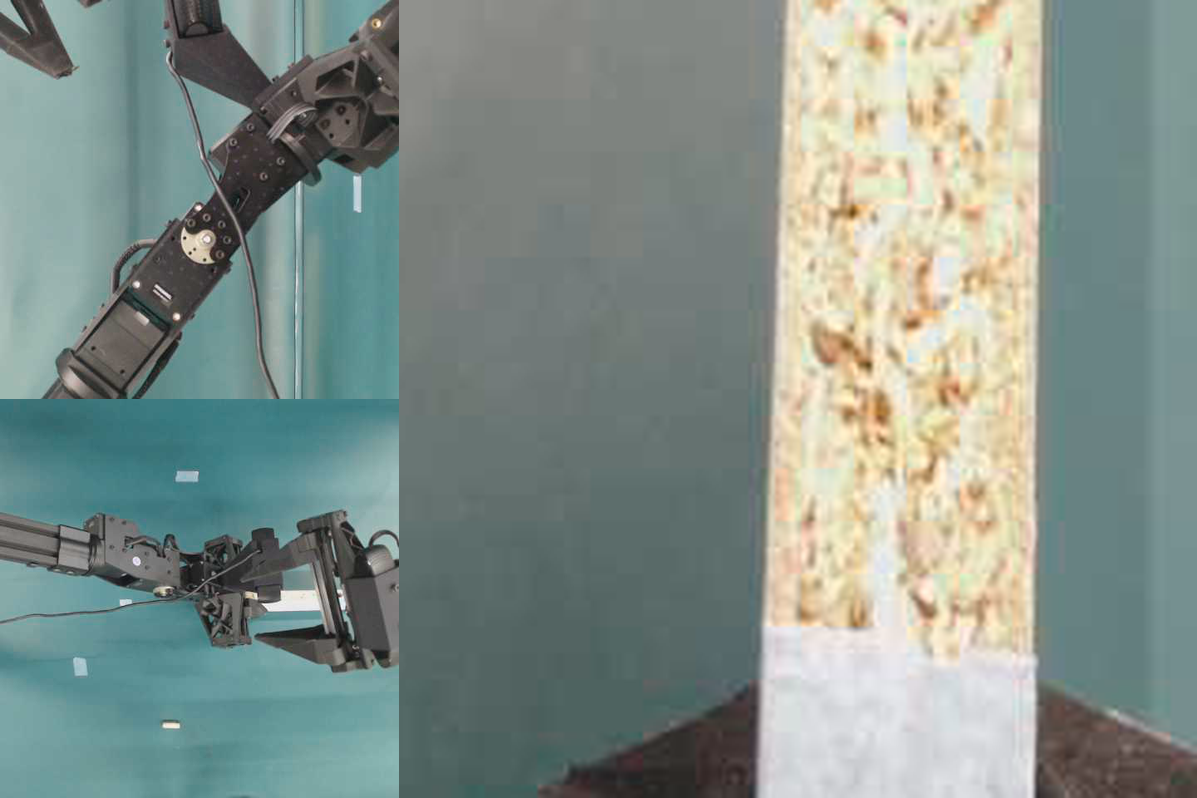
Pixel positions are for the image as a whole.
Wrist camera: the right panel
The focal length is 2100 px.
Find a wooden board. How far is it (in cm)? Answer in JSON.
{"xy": [915, 285], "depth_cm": 12.4}
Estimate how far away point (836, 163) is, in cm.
12.5
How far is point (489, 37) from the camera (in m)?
0.191
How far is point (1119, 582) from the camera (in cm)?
18.6
